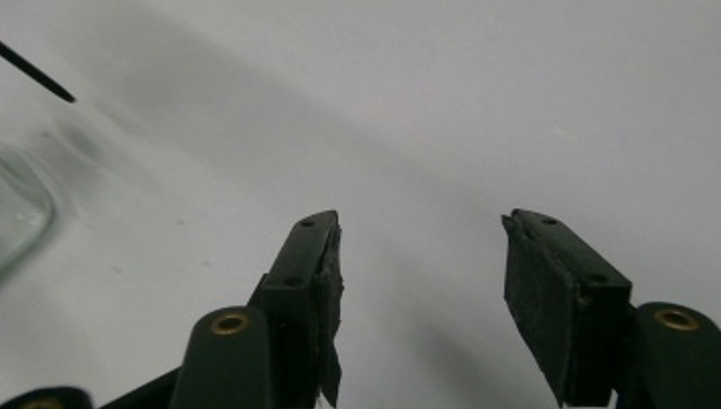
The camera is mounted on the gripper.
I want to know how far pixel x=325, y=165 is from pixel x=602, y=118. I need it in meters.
roughly 0.110 metres
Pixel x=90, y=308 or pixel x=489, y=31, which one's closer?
pixel x=90, y=308
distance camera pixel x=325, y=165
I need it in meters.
roughly 0.175 metres
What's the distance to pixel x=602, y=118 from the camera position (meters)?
roughly 0.167 metres
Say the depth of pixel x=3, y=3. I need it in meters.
roughly 0.267 metres
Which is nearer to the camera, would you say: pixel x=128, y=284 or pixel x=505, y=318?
pixel x=505, y=318
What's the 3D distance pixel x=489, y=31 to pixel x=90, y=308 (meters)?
roughly 0.197 metres
